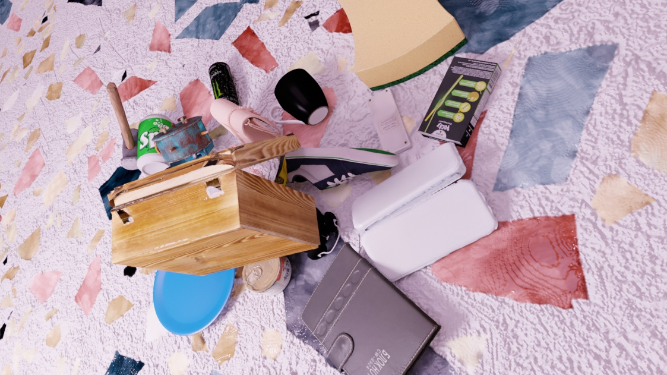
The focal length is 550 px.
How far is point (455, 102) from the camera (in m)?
0.912
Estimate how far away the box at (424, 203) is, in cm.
87.8
